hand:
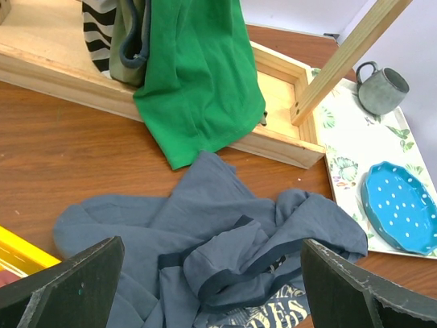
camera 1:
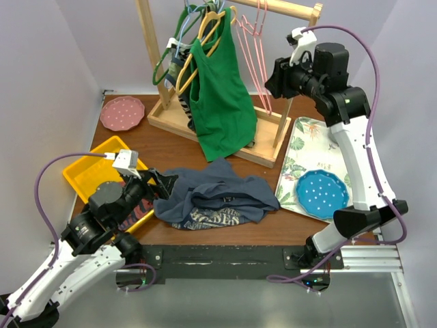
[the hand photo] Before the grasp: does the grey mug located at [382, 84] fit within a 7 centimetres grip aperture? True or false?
False
